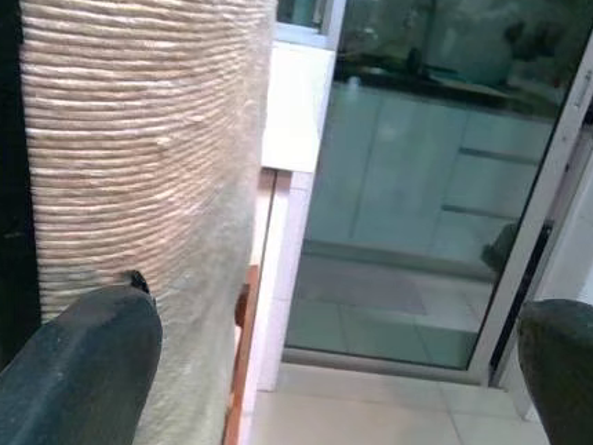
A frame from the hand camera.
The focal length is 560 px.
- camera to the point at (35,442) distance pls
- It's 6 cm away.
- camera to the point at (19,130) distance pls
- It's 9 cm away.
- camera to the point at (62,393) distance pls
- It's 6 cm away.
